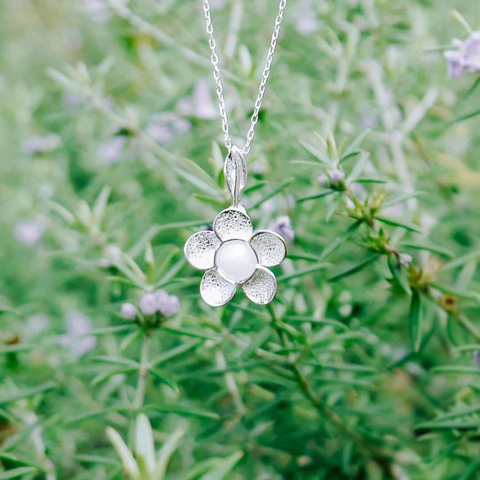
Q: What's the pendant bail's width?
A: 0.4 cm.
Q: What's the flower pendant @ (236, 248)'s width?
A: 1.8 cm.
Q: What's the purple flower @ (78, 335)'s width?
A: 1.1 cm.
